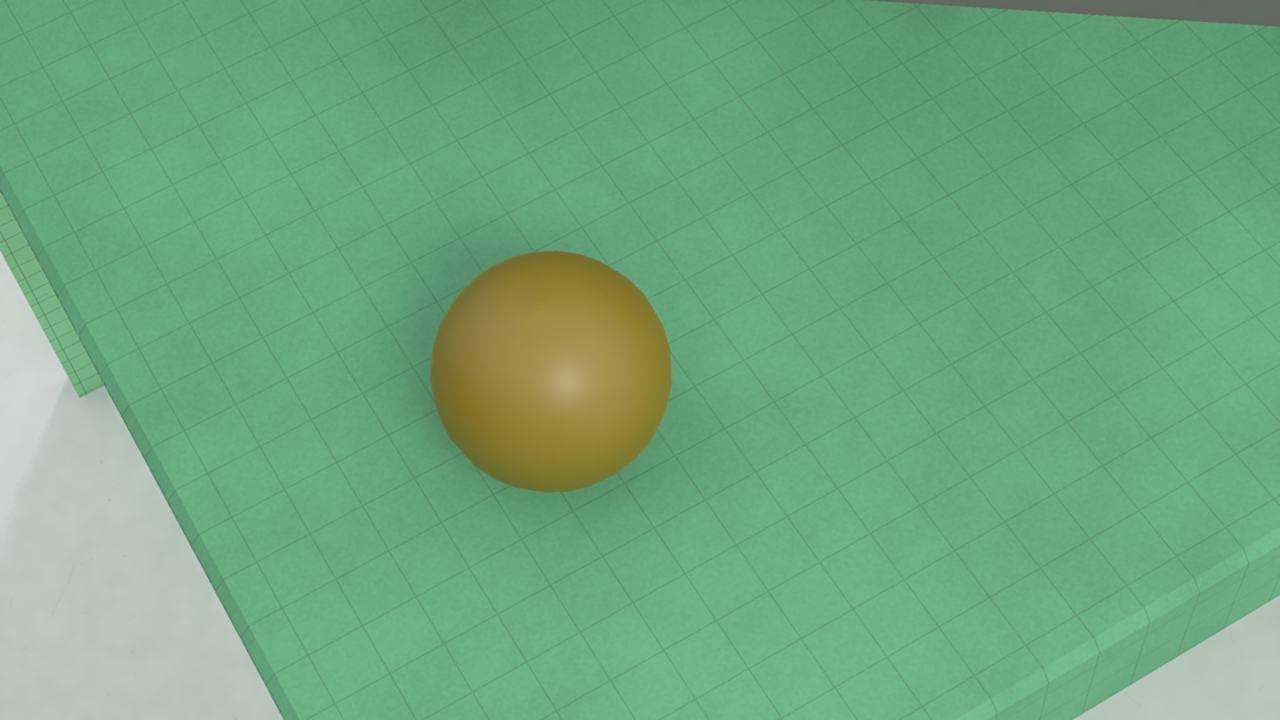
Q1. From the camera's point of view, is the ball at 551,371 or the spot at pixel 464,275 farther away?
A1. the spot at pixel 464,275

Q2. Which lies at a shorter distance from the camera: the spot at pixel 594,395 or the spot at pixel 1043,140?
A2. The spot at pixel 594,395 is closest.

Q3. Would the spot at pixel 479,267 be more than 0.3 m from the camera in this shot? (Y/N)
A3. Y

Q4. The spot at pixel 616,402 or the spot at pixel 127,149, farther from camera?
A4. The spot at pixel 127,149 is further.

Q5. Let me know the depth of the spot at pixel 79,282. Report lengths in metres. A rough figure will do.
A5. Approximately 0.41 m.

